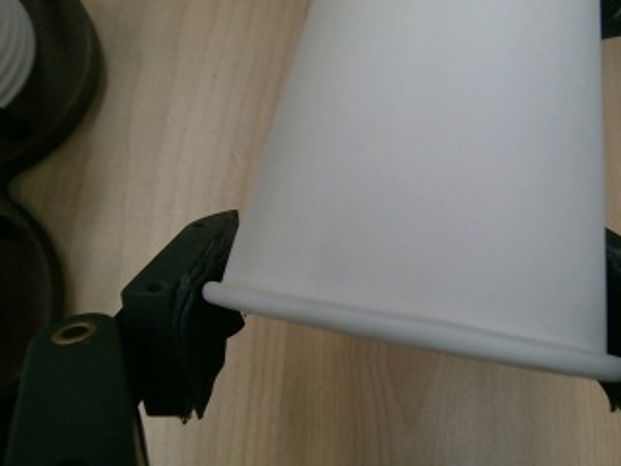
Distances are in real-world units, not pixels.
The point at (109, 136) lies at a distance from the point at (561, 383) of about 21.6 cm.
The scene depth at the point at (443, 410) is 16.4 cm.
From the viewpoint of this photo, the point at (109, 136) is 18.3 cm away.
